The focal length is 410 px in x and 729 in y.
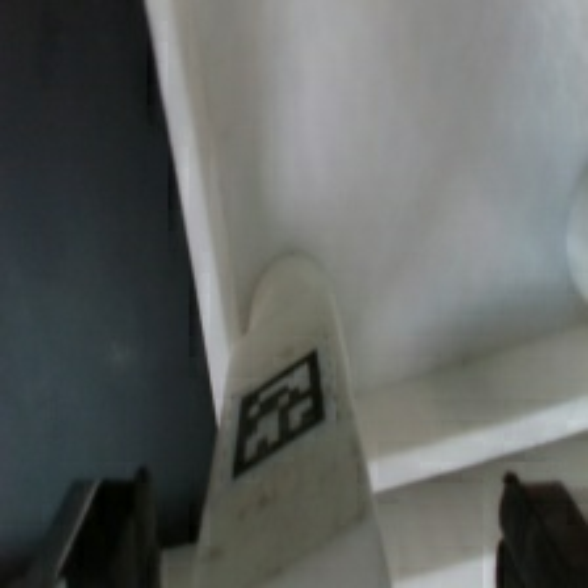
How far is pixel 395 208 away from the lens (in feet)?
0.470

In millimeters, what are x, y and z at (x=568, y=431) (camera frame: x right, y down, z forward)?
(86, 26, 133)

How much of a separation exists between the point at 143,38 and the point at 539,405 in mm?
144

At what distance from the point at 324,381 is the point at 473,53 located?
8.6 centimetres

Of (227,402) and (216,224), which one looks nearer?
(227,402)

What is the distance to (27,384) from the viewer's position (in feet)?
0.503

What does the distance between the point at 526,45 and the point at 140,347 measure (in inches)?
5.69

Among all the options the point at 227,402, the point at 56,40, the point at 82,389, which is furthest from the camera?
the point at 82,389

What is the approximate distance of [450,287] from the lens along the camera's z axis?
149 millimetres

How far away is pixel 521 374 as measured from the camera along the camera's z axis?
0.478 ft

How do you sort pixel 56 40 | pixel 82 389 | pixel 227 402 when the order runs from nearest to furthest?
pixel 227 402 < pixel 56 40 < pixel 82 389

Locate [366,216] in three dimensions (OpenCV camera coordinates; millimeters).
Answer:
(24, -14, 143)

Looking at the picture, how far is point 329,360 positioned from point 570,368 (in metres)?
0.098

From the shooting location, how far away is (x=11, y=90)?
0.134 m

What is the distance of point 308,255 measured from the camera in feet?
0.476

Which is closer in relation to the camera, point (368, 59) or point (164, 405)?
point (368, 59)

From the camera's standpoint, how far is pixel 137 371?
6.05 inches

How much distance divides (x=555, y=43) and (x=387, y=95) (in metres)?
0.055

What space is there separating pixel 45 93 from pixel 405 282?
12.6cm

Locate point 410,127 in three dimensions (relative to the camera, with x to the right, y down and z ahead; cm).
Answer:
(3.8, -3.0, 13.8)

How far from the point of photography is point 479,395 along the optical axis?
14.3cm

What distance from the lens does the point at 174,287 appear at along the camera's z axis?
0.487 feet
